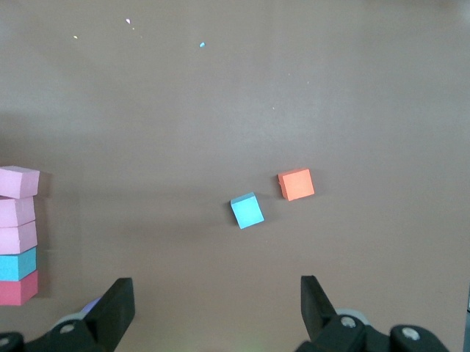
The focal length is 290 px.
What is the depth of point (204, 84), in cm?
66.6
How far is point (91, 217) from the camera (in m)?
0.693
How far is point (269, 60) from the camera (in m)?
0.664
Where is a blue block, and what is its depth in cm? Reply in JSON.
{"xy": [245, 207], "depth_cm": 64.4}
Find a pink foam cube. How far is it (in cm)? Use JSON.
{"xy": [17, 212], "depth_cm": 62.9}
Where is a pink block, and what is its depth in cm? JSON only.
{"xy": [18, 181], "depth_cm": 61.4}
